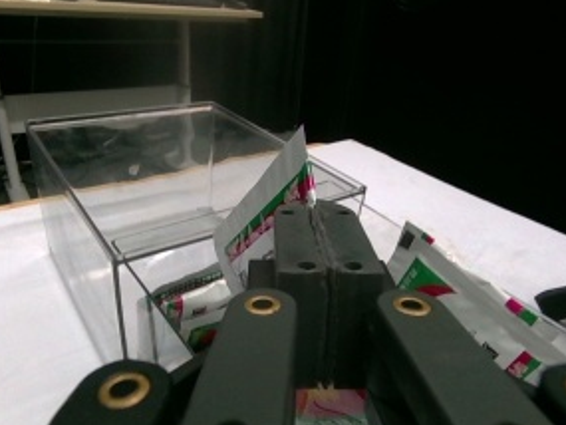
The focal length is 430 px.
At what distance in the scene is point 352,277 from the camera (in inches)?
3.22

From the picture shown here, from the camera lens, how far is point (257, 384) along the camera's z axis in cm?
5.5

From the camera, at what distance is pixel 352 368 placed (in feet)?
0.278

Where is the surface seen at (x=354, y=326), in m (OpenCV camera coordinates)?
(0.014, 0.022, 0.083)

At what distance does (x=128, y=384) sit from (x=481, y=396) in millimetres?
46

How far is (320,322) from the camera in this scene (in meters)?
0.083

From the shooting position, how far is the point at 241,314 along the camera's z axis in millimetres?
70

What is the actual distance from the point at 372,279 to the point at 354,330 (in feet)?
0.035

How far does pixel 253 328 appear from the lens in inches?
2.63

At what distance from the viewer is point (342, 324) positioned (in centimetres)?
8.3

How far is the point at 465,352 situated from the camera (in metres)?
0.063

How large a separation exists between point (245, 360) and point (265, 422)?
1.1 centimetres

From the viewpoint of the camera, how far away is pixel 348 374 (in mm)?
85

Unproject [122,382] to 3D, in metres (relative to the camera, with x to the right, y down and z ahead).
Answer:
(-0.022, 0.023, 0.057)

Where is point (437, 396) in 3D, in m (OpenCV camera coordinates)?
(0.019, 0.023, 0.055)
